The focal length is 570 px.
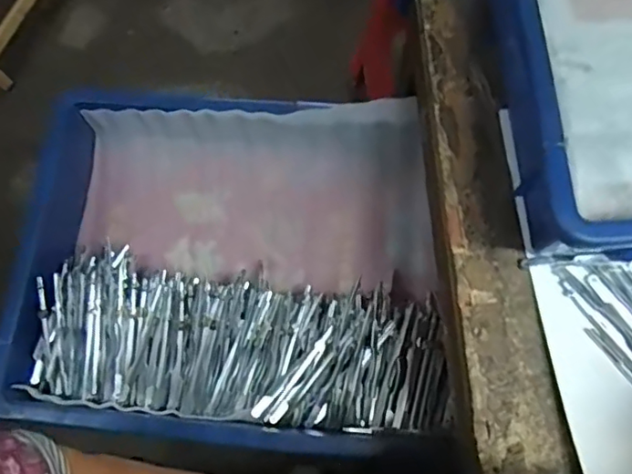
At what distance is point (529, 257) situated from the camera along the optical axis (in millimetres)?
359

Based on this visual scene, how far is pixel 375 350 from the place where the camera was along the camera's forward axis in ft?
1.535

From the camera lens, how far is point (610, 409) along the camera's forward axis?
1.085 ft

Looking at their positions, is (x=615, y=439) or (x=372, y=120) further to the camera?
(x=372, y=120)

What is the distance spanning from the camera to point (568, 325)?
1.133 ft

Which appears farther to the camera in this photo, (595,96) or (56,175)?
(56,175)

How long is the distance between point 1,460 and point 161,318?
18.1 centimetres

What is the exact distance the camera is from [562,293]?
0.351m

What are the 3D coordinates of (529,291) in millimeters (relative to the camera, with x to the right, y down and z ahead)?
(130, 33, 354)

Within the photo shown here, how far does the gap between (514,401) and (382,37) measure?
2.559 feet

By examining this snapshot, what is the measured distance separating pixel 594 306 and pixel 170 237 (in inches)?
14.59

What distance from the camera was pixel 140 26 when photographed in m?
1.287

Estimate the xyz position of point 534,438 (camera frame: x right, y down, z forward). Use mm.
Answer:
(123, 114, 327)

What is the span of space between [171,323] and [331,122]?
22.0 centimetres

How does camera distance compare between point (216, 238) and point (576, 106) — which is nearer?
point (576, 106)

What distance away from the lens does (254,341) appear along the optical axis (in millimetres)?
447

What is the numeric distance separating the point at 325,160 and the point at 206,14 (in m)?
0.937

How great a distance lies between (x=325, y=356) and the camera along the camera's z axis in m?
0.463

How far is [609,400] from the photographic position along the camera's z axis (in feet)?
1.088

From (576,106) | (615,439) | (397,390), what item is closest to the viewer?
(615,439)

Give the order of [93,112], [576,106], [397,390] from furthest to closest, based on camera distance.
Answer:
1. [93,112]
2. [397,390]
3. [576,106]

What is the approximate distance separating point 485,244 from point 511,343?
6.2 cm

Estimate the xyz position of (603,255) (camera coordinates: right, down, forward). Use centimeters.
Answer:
(17.3, 1.1, 35.0)
